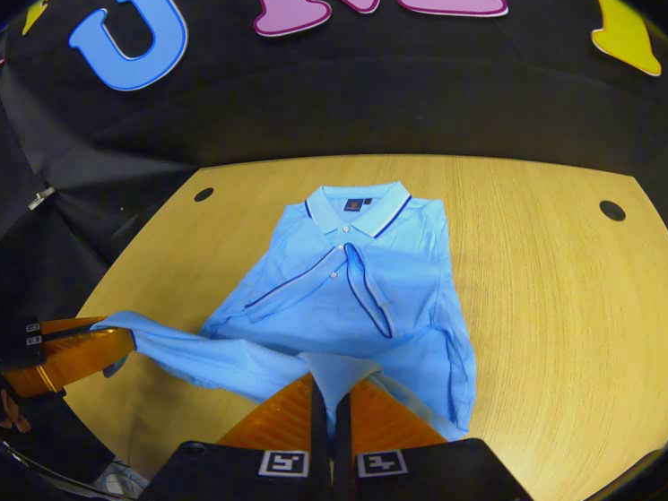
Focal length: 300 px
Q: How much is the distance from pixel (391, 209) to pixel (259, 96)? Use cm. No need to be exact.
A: 35 centimetres
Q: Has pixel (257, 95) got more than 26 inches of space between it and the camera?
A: Nope
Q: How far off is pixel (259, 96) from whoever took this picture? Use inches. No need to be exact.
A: 19 inches
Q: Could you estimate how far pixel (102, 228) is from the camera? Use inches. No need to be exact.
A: 30 inches
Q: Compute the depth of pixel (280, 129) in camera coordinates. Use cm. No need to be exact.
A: 55 centimetres
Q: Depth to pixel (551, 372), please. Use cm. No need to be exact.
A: 22 centimetres
